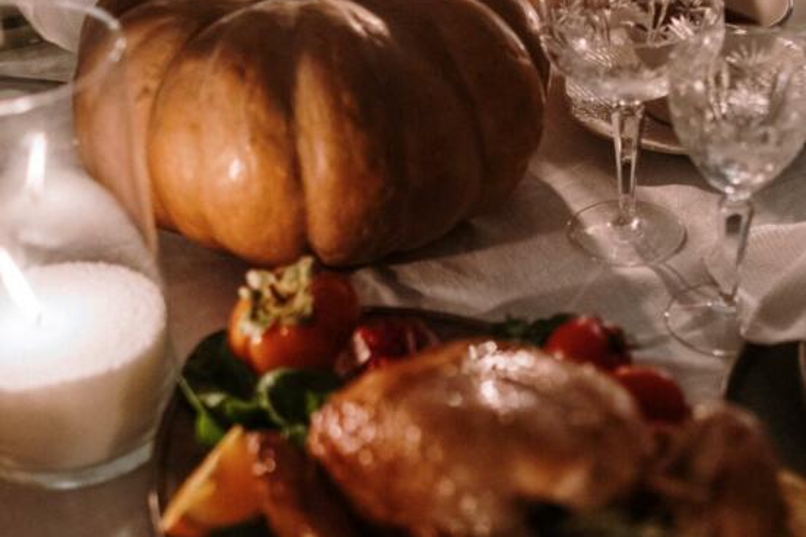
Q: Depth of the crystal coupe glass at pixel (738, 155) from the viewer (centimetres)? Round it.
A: 101 cm
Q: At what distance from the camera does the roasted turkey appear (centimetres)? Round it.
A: 81 cm
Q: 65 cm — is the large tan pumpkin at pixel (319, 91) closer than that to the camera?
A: nope
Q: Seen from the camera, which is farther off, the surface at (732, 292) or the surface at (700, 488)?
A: the surface at (732, 292)
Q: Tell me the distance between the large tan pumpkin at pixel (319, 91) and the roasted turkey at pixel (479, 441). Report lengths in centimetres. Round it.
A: 32 cm
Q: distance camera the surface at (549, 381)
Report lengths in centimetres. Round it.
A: 83 cm
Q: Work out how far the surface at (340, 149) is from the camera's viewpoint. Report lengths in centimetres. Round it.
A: 107 cm
